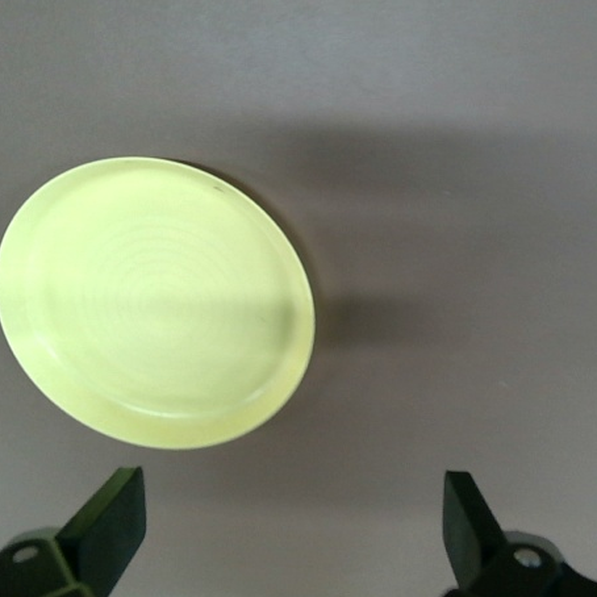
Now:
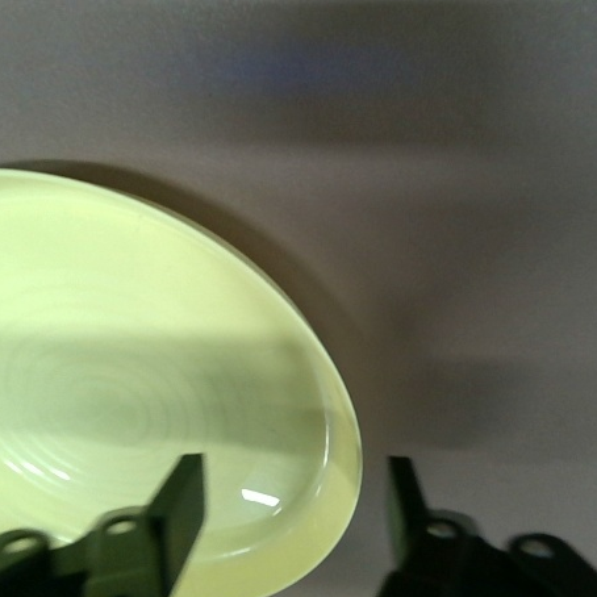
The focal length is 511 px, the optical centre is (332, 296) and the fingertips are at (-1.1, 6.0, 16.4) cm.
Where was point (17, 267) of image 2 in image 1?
[135, 213]
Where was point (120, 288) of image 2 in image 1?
[189, 229]
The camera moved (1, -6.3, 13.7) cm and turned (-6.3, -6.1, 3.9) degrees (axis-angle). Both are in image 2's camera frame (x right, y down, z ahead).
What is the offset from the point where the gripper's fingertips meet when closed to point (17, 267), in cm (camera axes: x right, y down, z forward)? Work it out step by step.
In image 1: (135, 213)
Lens distortion: small
Corrected for the turn = (135, 213) rotated by (6.3, 6.1, -3.9) degrees = (185, 170)
Disparity in x = 185 - 17 = 168 px
Pixels from centre = 185 - 332 = -147 px
Depth = (focal length · move right - pixels from centre · move ahead) / disparity = (511 · 1 - (-147) · 13.7) / 168 = (511 - (-2013.9)) / 168 = 2524.9 / 168 = 15.0 cm
Right of the camera = (x - centre x) · depth / focal length = (17 - 332) · 15.0 / 511 = -9.2 cm
Down from the camera = (y - centre y) · depth / focal length = (267 - 296) · 15.0 / 511 = -0.9 cm
From the fingertips = (right, down, depth) - fingertips = (-9.2, -0.9, 15.0) - (-1.1, 6.0, 16.4) = (-8.1, -6.9, -1.4) cm
If I closed now, would that point be between the fingertips? no
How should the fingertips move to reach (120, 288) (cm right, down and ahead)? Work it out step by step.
In image 1: (189, 229)
Lens distortion: small
Corrected for the turn = (189, 229) rotated by (6.3, 6.1, -3.9) degrees = (238, 181)
Disparity in x = 238 - 120 = 118 px
Pixels from centre = 238 - 332 = -94 px
Depth = (focal length · move right - pixels from centre · move ahead) / disparity = (511 · 1 - (-94) · 13.7) / 118 = (511 - (-1287.8)) / 118 = 1798.8 / 118 = 15.2 cm
Right of the camera = (x - centre x) · depth / focal length = (120 - 332) · 15.2 / 511 = -6.3 cm
Down from the camera = (y - centre y) · depth / focal length = (288 - 296) · 15.2 / 511 = -0.2 cm
From the fingertips = (right, down, depth) - fingertips = (-6.3, -0.2, 15.2) - (-1.1, 6.0, 16.4) = (-5.2, -6.2, -1.2) cm
If I closed now, would that point be between the fingertips? no
